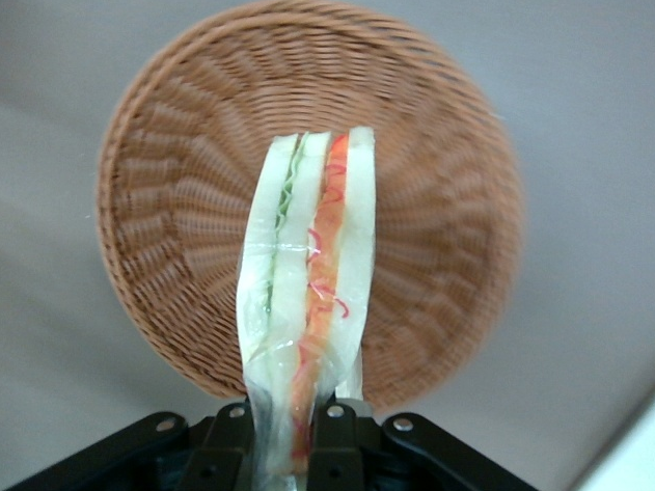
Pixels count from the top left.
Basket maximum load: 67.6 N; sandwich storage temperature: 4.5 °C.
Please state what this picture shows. The picture shows a black gripper holding a wrapped sandwich above a round brown wicker basket on a pale surface.
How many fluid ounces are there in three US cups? Three US cups contain 24 US fluid ounces.
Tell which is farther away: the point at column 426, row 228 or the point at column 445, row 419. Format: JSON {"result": "point at column 445, row 419"}
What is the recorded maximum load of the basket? 67.6 N
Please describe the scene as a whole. A round woven basket rests on a plain, light grey surface. In front of it, a dark mechanical gripper at the bottom of the view holds a sandwich in clear wrapping, with white bread and green and orange-red layers visible.
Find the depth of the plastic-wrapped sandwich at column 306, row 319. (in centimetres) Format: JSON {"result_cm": 14.4}
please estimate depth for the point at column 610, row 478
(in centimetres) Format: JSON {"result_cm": 34.6}
